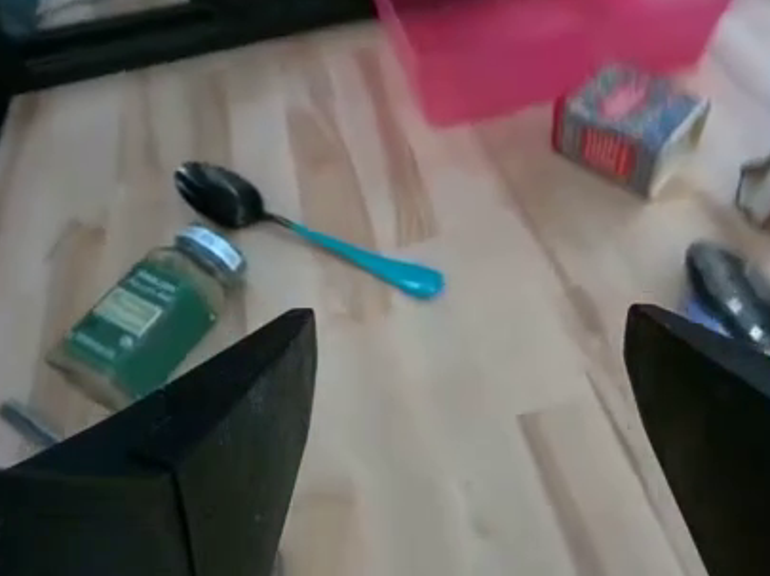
What advance is still needed to bring the fingertips level with the jar, in centimeters? Digits only.
Answer: 19.4
the depth at the teal-handled spoon, in centimeters? Digits only.
Answer: 40.6
Which way should the end effector shift to line up with the tin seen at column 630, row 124, left or right?
Answer: right
How far in the gripper's pointing direction does the tin lie beyond the fingertips, in centimeters? Digits only.
Answer: 29.6
Check whether the jar lies right of the TCP. (Y/N)
Answer: N
